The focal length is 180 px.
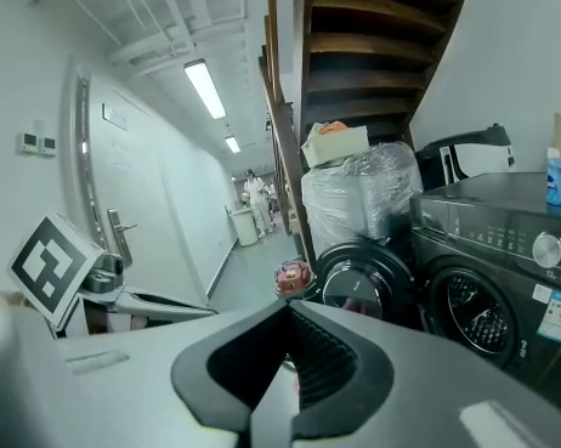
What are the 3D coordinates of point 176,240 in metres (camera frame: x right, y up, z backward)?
(-0.990, -0.168, -1.634)

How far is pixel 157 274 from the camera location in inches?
48.03

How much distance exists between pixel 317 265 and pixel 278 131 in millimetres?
1228

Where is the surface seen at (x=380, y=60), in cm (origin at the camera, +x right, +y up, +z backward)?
(69.9, 116.8, -90.6)

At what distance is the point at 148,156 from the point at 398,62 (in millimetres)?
2206

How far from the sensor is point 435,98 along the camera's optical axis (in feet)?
3.45

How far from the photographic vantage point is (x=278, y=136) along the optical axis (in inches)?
59.90

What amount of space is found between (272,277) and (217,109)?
225.6cm

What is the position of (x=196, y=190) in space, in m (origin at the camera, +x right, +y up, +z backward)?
(-1.176, 0.462, -2.409)

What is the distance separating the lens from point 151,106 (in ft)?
4.81

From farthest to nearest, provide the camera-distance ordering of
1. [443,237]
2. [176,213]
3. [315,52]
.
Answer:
[176,213], [315,52], [443,237]

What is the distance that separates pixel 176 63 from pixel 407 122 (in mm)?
2496

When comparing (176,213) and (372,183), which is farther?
(176,213)

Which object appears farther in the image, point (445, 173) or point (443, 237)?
point (445, 173)

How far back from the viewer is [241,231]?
12.371 feet

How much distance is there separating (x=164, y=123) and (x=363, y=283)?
2.41 meters

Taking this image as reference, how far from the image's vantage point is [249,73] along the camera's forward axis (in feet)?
6.17

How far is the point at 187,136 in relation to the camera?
2.40m

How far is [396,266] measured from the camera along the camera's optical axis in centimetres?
59.5

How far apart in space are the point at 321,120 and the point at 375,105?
56.9cm

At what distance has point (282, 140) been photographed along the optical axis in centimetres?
152.7

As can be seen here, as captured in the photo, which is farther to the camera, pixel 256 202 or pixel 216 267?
pixel 256 202

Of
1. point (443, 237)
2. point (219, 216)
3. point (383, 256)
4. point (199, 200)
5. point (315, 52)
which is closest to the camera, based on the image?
point (443, 237)
